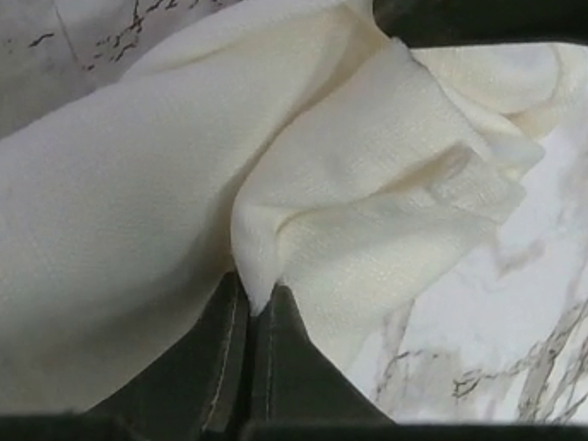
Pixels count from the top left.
I'd like the distance from the camera to the spot at column 0, row 14. Give it in m.

0.118

Which is at a greater distance from the camera, the spot at column 453, row 277 or the spot at column 339, row 217?

spot at column 453, row 277

The spot at column 170, row 221 or the spot at column 477, row 217, which one's closer?

spot at column 170, row 221

In this image, which is closer: the spot at column 229, row 416 or the spot at column 72, row 52?

spot at column 229, row 416

How long would a straight line from the spot at column 339, row 217 to the spot at column 229, row 416 be (m)?

0.066

How far apart, point to point, are the spot at column 170, row 221 and the spot at column 0, row 14 (m)?

0.048

